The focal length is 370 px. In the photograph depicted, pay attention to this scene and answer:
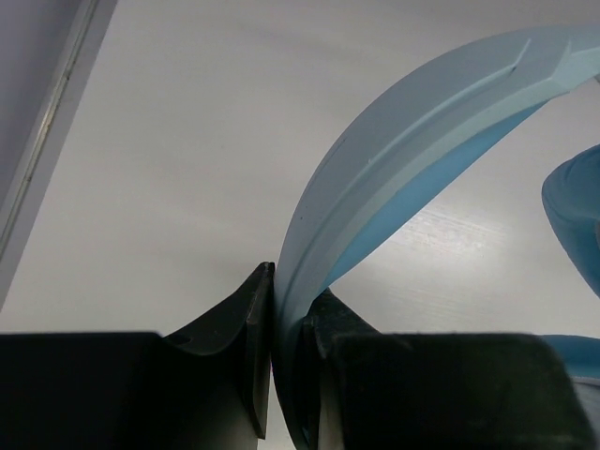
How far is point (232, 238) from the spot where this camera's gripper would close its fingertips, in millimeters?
238

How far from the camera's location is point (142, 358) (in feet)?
0.113

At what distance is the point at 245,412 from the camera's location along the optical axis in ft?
0.235

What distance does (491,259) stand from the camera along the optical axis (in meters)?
0.399

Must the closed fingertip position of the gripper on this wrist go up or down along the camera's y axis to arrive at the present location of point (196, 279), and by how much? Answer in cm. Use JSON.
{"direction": "down", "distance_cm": 3.4}

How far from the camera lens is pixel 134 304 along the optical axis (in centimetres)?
36.1

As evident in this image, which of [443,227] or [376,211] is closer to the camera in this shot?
[376,211]

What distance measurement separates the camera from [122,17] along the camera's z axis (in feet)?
1.301

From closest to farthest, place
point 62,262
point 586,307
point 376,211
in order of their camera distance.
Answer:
point 376,211 < point 62,262 < point 586,307

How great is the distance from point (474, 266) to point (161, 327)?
33.3 cm

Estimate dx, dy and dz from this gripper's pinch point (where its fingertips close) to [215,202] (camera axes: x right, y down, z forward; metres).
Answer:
(-0.085, -0.046, 0.231)

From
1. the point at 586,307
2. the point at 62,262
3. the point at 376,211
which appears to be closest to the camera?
the point at 376,211

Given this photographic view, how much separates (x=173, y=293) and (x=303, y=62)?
0.939 ft

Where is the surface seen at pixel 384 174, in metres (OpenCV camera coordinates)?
(0.019, -0.013, 0.085)

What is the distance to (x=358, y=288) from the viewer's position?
0.383m

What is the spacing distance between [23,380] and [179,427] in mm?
20

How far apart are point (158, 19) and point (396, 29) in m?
0.269

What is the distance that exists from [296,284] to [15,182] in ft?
1.349

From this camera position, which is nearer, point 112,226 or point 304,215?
point 304,215

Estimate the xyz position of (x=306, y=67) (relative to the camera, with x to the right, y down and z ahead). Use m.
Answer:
(0.004, -0.183, 0.409)

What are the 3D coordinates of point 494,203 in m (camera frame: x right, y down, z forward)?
(0.215, -0.030, 0.408)

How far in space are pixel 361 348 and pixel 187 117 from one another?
15.78 inches

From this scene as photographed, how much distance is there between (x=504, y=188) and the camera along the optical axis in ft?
1.350

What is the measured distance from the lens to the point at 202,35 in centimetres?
40.2

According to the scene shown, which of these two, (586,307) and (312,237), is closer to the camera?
(312,237)

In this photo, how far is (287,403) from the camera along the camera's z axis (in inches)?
4.22

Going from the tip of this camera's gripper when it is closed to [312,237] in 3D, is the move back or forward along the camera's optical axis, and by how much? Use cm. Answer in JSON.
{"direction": "back", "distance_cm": 5.6}
